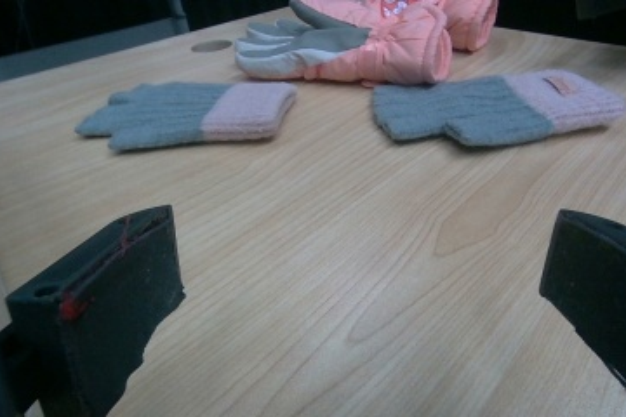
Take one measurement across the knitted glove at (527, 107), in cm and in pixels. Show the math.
Physical span ≈ 16.1 cm
Endpoints: (377, 122), (619, 98)
Span in pixels = √((619 − 377)² + (122 − 98)²) = 243 px
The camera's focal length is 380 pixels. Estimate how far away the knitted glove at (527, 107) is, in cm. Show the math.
Distance from the camera = focal length × physical span / span in pixels = 380 × 16.1 / 243 = 25.2 cm
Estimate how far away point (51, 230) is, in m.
0.201
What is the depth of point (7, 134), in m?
0.297
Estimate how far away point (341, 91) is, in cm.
32.5
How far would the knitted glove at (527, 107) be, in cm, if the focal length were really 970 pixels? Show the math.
Distance from the camera = focal length × physical span / span in pixels = 970 × 16.1 / 243 = 64.3 cm
